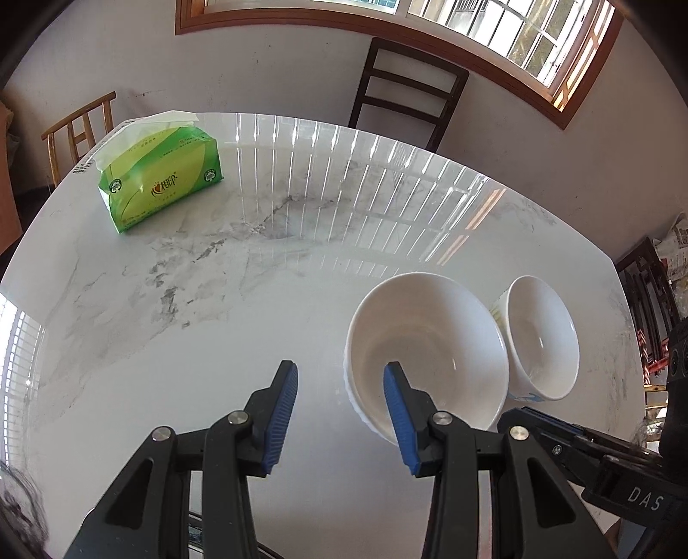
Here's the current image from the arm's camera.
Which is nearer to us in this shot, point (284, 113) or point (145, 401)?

point (145, 401)

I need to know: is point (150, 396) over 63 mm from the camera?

yes

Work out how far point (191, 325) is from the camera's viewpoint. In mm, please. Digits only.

182

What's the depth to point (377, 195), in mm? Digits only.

291

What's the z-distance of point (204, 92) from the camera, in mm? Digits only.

655

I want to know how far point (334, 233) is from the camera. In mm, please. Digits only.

250

